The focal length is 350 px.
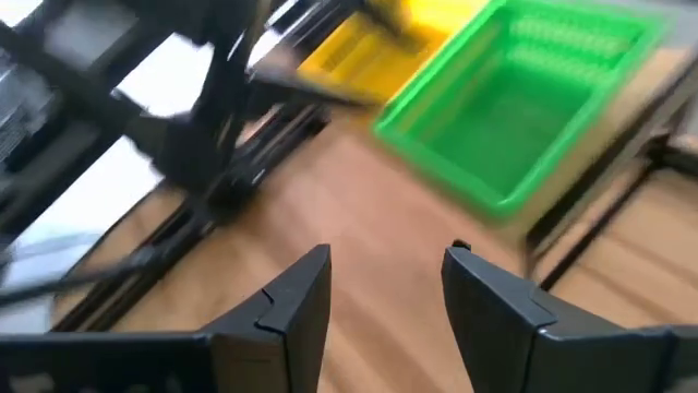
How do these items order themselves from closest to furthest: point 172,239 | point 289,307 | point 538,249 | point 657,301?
point 289,307
point 538,249
point 657,301
point 172,239

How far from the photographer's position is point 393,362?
0.37 meters

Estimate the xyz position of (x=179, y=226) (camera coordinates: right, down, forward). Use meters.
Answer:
(-0.288, 0.048, 0.575)

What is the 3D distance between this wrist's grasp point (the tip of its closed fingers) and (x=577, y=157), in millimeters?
176

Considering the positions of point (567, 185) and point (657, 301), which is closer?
point (567, 185)

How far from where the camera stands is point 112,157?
762 millimetres

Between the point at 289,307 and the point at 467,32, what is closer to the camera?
the point at 289,307

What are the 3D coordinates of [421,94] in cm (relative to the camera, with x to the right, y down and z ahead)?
(4.7, -7.4, 25.7)

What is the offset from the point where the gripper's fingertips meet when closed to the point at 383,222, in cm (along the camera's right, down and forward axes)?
(2.4, 1.4, 34.8)

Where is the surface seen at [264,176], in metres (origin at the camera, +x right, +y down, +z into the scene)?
(-0.147, -0.033, 0.569)

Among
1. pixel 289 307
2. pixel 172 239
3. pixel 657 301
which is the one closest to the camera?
pixel 289 307

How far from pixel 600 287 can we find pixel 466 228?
0.14 meters

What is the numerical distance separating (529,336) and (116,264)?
1.872 feet

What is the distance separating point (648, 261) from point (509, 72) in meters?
0.23

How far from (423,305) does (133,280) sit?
451 millimetres

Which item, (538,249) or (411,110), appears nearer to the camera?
(538,249)

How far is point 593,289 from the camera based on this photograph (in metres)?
0.34

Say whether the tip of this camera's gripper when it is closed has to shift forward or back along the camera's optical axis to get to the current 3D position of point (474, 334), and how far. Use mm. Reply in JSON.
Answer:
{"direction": "back", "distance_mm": 26}

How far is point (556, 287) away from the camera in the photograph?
0.35 meters

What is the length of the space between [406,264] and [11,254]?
0.81 metres

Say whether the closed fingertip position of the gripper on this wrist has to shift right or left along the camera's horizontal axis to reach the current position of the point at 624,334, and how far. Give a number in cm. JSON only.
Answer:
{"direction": "right", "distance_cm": 2.4}

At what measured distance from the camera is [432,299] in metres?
0.39

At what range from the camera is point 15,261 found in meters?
0.70

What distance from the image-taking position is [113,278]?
1.602ft

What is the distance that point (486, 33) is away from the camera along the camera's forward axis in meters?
0.27

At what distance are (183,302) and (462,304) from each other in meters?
0.52

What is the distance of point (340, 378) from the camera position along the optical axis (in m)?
0.38
